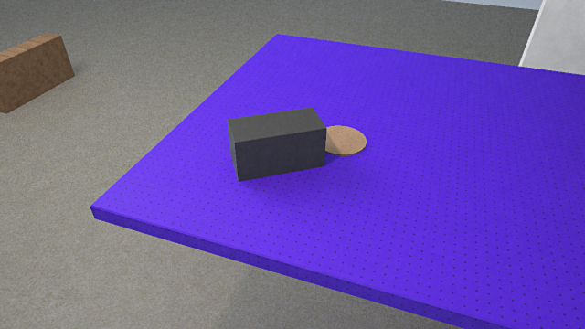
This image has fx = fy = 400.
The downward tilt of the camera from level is 38°.
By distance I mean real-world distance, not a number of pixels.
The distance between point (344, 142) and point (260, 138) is 19 cm.
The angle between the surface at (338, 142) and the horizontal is 0°.
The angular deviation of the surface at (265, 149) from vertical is 0°.
